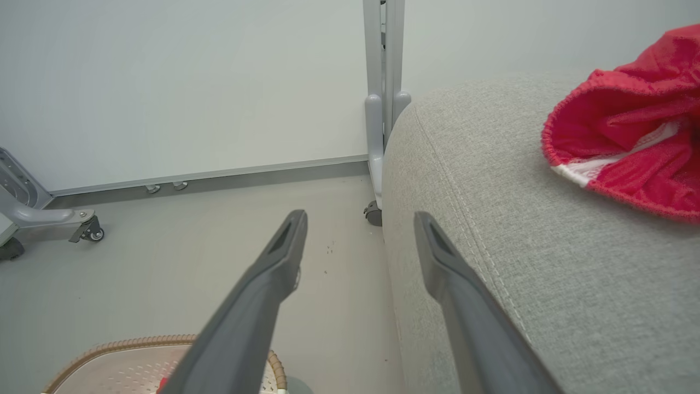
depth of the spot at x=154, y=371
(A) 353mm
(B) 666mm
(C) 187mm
(A)
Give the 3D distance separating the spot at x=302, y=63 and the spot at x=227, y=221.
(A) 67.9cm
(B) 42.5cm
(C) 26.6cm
(B)
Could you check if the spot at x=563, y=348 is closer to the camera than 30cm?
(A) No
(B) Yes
(B)
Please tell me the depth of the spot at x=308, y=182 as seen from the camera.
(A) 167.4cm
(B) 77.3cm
(B)
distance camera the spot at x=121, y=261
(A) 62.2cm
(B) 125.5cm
(A)
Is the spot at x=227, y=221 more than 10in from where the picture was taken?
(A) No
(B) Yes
(B)
